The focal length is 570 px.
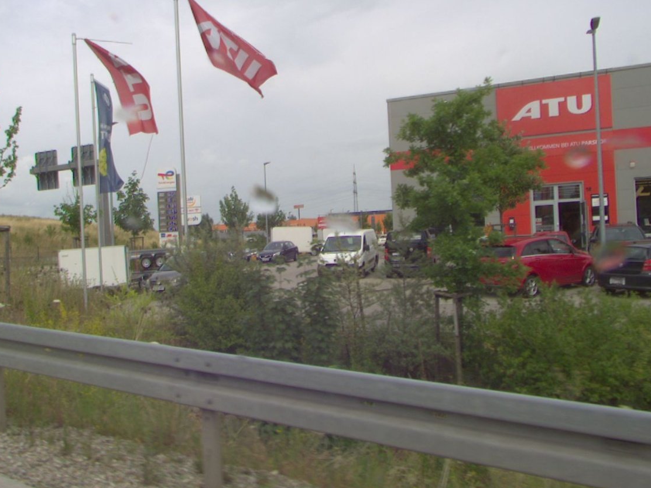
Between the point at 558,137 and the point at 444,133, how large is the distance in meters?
24.1

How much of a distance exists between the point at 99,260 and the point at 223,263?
12.4 metres

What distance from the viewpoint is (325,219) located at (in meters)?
60.5

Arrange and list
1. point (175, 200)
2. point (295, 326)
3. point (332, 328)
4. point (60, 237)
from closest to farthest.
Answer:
1. point (295, 326)
2. point (332, 328)
3. point (175, 200)
4. point (60, 237)

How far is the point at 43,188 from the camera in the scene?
44.7m

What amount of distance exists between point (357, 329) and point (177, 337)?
3640mm

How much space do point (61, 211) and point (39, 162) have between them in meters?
20.8

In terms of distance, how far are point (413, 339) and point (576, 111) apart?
25.8 meters

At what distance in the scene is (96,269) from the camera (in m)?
21.6

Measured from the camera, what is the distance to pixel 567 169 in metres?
31.9

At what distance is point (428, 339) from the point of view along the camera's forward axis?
397 inches

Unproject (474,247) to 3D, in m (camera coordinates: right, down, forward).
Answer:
(2.34, 0.05, 9.47)

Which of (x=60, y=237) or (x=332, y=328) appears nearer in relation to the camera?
(x=332, y=328)

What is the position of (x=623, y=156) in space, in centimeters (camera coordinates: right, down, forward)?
(1515, -433, 3114)

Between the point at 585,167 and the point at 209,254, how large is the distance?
84.6ft

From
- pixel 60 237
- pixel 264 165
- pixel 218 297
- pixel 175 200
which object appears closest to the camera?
pixel 218 297

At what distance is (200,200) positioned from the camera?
123 ft

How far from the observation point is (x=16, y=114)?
39.4 feet

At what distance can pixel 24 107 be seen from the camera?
12089 mm

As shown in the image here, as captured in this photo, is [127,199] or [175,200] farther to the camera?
[175,200]

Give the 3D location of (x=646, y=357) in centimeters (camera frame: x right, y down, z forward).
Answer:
(452, 154, 876)

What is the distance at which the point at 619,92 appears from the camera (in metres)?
31.1

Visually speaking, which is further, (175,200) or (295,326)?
(175,200)
